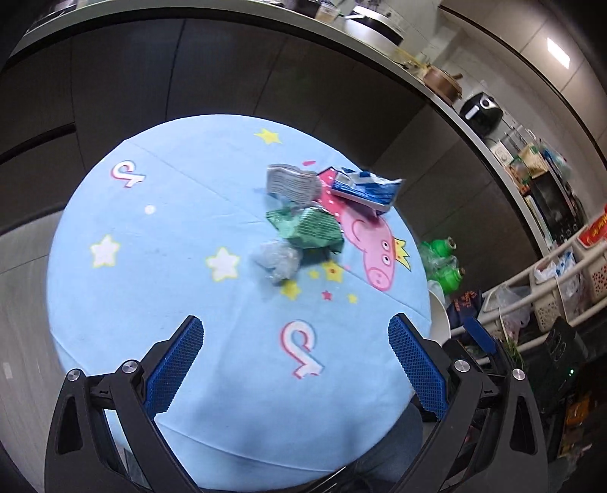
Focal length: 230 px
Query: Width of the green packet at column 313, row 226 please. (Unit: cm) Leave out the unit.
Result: 4.5
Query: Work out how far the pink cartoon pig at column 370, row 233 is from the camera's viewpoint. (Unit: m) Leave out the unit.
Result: 0.365
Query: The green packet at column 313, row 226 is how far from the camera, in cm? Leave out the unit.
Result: 25.1
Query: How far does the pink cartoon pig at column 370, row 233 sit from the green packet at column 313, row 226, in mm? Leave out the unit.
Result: 152
